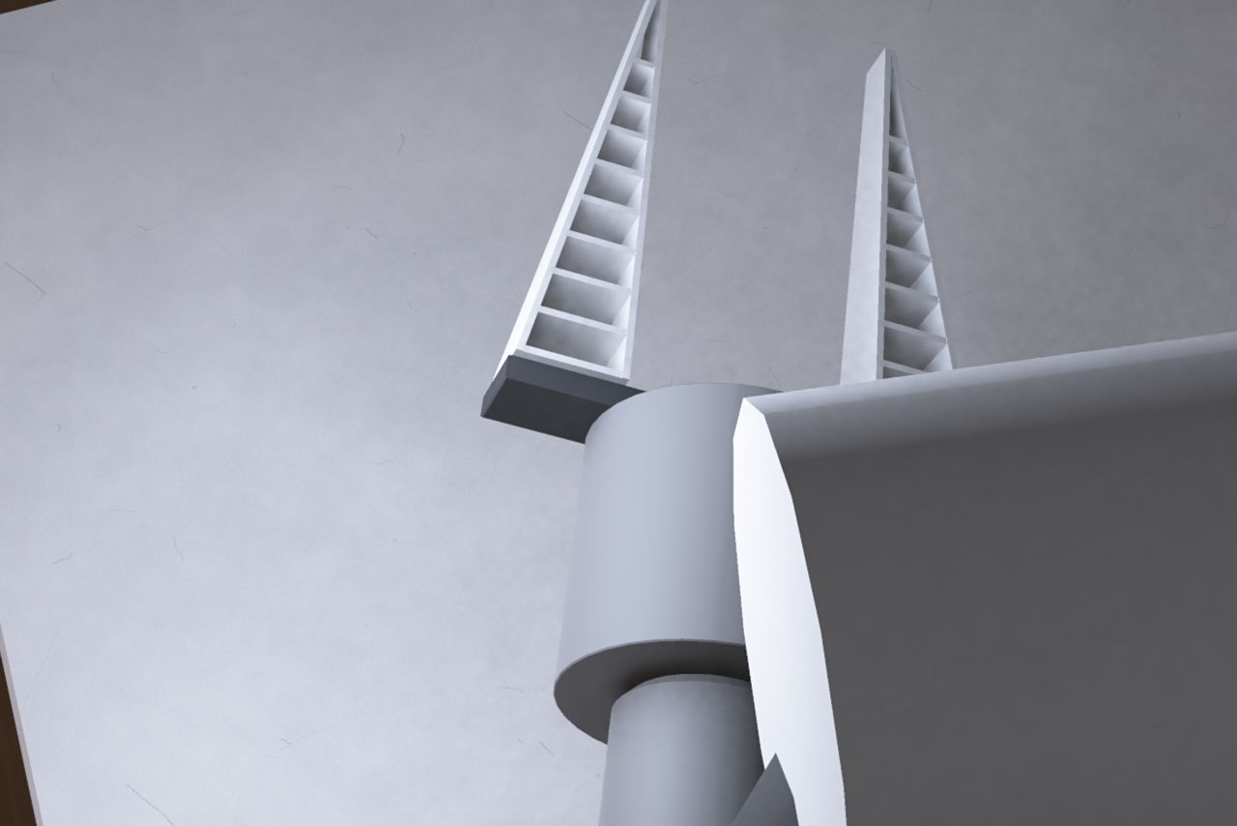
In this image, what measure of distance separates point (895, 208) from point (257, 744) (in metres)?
0.243

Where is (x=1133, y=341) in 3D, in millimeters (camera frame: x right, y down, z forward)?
(163, -23, 723)

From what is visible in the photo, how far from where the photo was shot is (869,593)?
0.975 ft

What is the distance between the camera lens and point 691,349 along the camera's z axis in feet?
2.373

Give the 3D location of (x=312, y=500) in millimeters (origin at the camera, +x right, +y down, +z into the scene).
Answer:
(-94, 27, 696)

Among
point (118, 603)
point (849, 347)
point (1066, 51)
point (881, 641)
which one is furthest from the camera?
point (1066, 51)

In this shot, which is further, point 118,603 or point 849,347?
point 118,603

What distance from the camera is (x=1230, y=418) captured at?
0.312 metres

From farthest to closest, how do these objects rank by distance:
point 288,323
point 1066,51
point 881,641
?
point 1066,51, point 288,323, point 881,641

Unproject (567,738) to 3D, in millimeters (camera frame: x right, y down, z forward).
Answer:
(-15, 93, 655)

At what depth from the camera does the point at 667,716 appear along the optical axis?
0.459 m

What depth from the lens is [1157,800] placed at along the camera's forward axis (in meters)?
0.299

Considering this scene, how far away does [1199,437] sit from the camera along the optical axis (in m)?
0.309

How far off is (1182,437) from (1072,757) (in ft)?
0.155

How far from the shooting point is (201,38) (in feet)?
2.601

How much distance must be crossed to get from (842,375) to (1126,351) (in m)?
0.206

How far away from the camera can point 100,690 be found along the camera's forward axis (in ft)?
2.178

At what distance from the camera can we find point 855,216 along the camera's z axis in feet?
1.858

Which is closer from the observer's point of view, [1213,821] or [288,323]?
[1213,821]

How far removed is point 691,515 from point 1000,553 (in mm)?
171

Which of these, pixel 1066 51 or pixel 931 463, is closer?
pixel 931 463

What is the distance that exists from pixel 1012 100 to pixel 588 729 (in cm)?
35.8

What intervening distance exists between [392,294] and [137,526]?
0.112m
